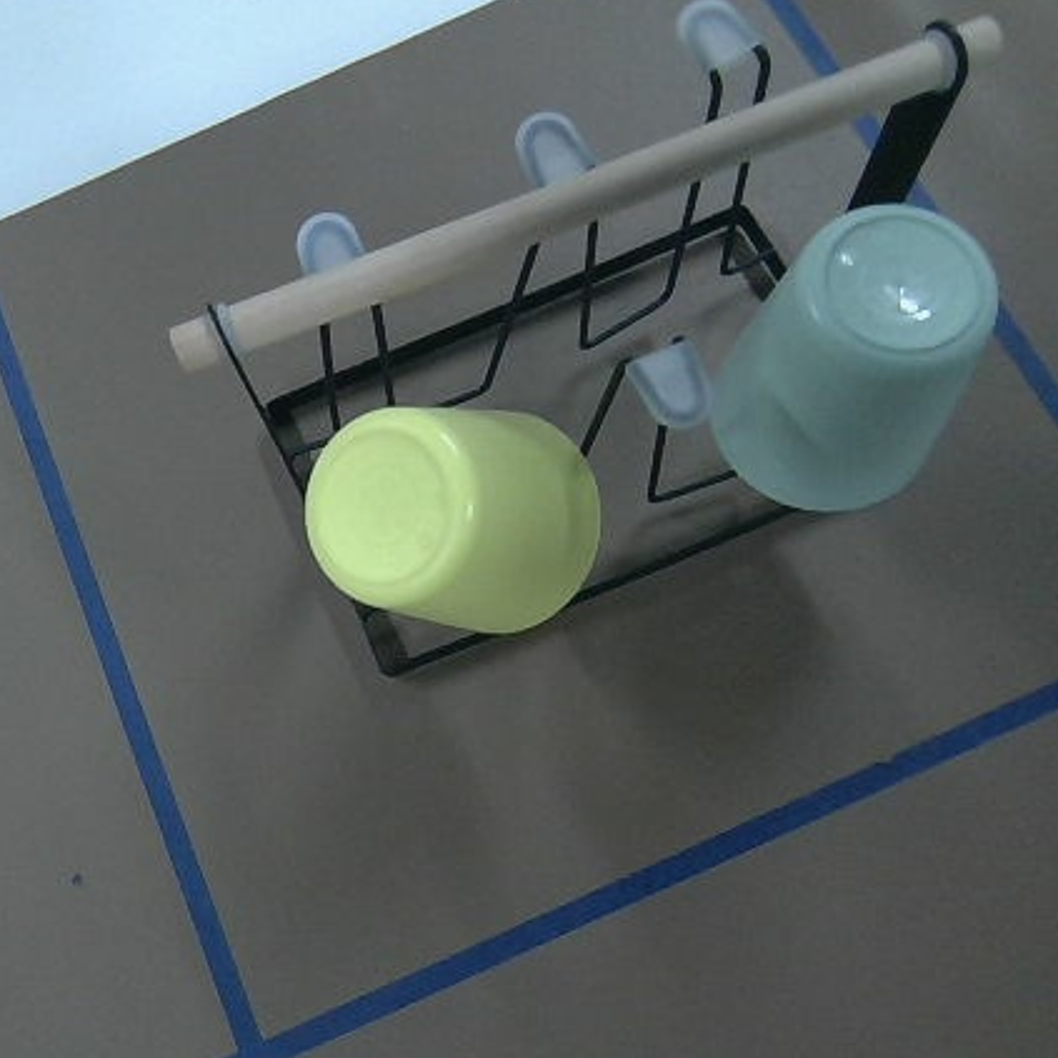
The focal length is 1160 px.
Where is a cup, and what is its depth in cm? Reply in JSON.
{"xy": [451, 516], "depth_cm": 32.6}
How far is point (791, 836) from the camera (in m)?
0.446
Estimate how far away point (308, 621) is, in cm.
49.2
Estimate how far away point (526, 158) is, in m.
0.363
